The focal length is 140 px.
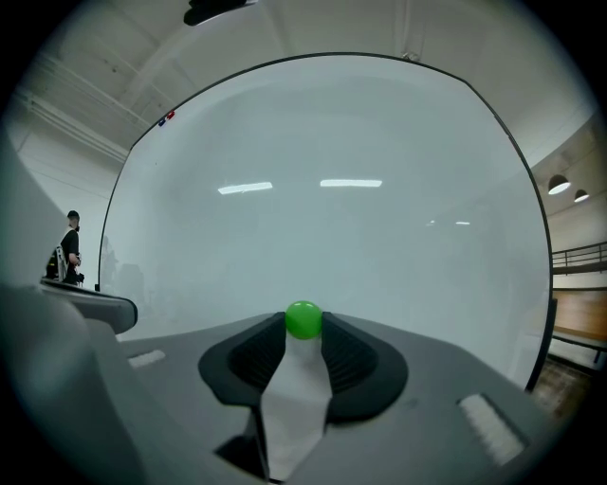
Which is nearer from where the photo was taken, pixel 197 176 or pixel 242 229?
pixel 242 229

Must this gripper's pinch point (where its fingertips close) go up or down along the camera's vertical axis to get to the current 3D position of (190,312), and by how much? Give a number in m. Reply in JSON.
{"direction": "down", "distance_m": 0.023}

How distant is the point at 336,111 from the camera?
0.135 m

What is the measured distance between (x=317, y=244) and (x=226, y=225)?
8.9 cm

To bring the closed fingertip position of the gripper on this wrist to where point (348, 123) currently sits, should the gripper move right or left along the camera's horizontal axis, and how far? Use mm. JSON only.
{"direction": "right", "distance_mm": 57}

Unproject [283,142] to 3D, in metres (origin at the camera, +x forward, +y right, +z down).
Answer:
(0.135, -0.023, -0.107)

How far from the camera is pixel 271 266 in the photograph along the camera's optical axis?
11.5 centimetres

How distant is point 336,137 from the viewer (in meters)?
0.130

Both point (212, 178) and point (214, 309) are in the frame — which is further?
point (212, 178)

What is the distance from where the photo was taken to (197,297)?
0.400ft

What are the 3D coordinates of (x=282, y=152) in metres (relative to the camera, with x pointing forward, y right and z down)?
(0.133, -0.023, -0.093)

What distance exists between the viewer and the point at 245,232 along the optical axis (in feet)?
0.406

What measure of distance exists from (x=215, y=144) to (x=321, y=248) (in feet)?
0.648

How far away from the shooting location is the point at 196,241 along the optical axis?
13.3cm

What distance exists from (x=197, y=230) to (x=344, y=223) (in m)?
0.150

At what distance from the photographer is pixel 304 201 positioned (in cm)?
12.1

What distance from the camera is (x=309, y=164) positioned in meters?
0.126

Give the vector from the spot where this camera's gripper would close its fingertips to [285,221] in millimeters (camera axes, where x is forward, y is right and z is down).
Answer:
(13, -9, -71)

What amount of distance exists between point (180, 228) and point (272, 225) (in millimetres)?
123

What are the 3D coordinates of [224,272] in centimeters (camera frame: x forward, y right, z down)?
(12.1, -7.4, 2.8)

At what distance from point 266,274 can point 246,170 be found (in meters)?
0.108

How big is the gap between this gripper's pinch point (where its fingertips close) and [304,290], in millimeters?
17

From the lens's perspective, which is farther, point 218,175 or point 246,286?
point 218,175

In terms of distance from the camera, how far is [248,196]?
0.130 metres

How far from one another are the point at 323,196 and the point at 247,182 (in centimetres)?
7.9
